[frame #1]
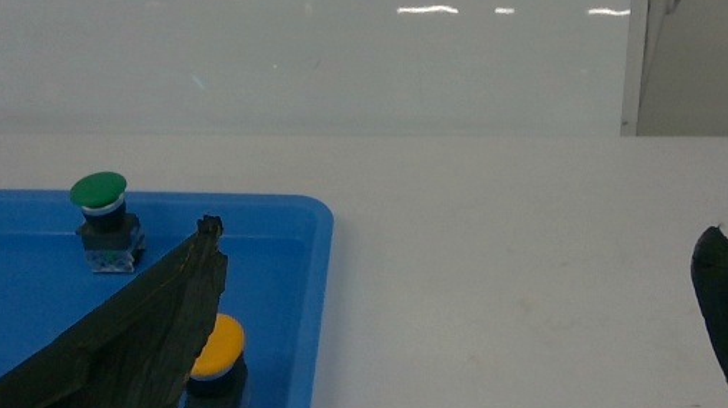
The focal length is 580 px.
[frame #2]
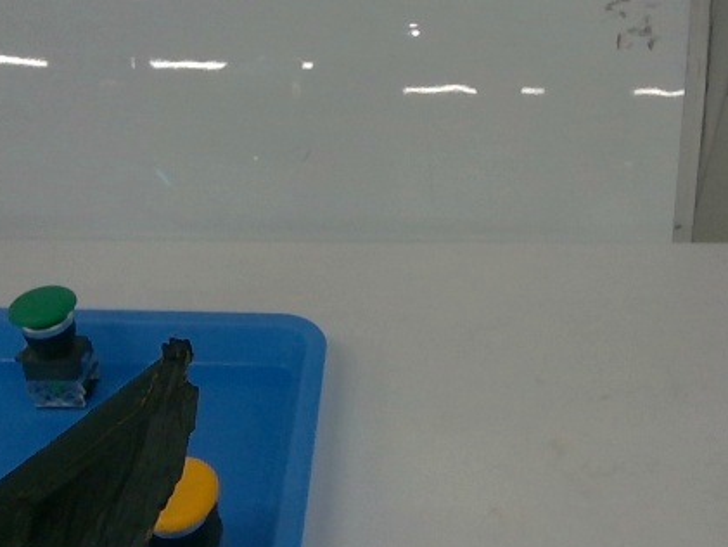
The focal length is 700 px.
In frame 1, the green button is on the left.
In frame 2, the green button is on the left.
